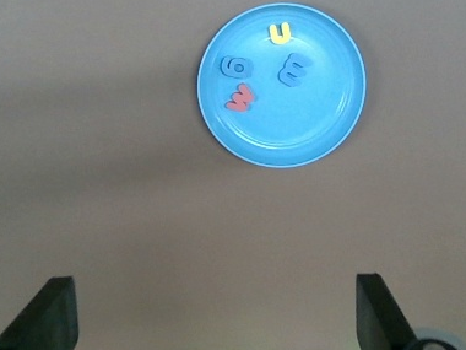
Is the blue plate's width under 4 inches? Yes or no?
no
How far off is the blue plate from whoever took this picture? Report lengths in inches. Roughly is fine.
~22 inches
